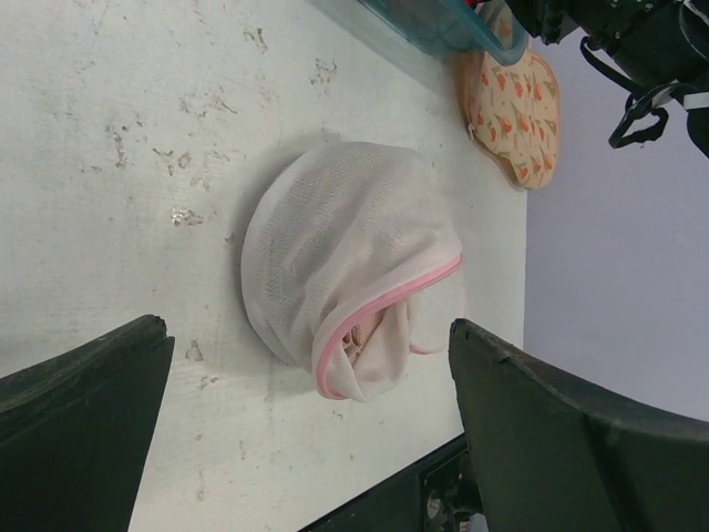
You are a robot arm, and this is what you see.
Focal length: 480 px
camera depth of pixel 381,210 (millimeters)	267
measured distance pixel 534,132 to pixel 62,480 (millimeters)	736
pixel 654,341 depth value (millimeters)	727
pixel 145,389 range from camera (millimeters)	124
pixel 124,51 depth (from camera) (millimeters)	240
pixel 383,501 camera depth (millimeters)	449
front-most of pixel 534,132, pixel 62,480	pixel 62,480
